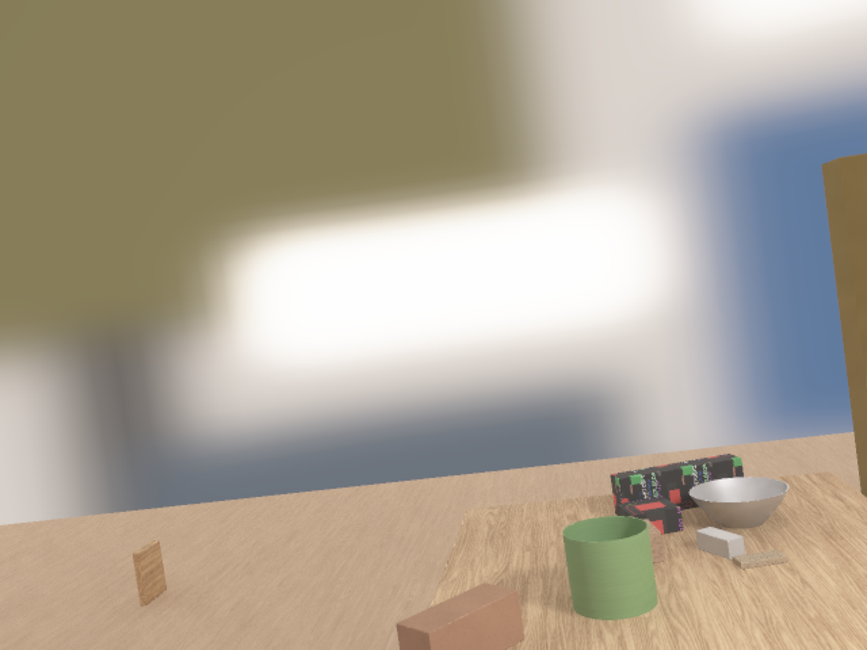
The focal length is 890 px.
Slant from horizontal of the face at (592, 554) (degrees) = 90
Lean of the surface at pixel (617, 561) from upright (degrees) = 0
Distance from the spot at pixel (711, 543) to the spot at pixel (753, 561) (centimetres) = 6.6
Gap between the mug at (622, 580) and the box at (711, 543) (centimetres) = 11.3
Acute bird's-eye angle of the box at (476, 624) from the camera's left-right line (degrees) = 42
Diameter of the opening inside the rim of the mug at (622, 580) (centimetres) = 8.6
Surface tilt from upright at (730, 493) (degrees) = 38
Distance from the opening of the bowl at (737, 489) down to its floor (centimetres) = 3.8
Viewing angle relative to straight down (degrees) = 88
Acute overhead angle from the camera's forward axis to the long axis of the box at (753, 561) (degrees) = 88
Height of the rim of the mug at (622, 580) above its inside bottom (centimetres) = 7.3
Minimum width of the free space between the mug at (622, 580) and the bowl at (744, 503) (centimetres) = 16.4
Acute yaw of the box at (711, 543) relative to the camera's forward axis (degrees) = 22
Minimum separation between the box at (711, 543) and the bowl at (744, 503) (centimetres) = 3.7
